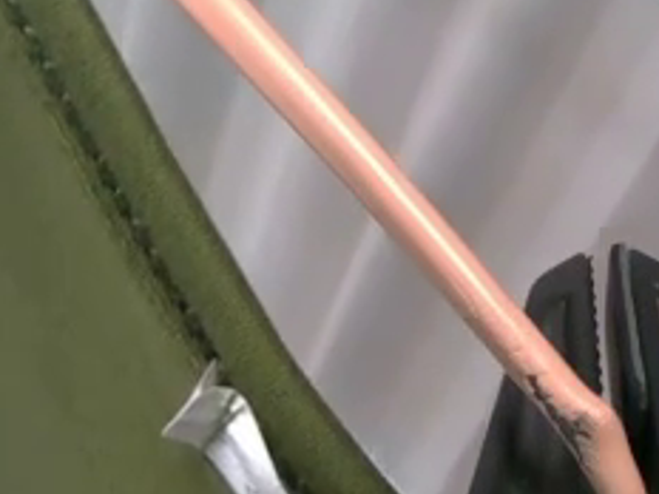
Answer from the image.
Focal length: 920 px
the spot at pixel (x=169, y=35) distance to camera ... 50.1 in
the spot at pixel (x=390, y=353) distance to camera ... 52.0 in
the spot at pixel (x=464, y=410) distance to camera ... 50.3 in
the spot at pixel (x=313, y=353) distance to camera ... 55.1 in
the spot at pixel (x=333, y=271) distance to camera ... 52.1 in
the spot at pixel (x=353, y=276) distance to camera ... 51.1 in
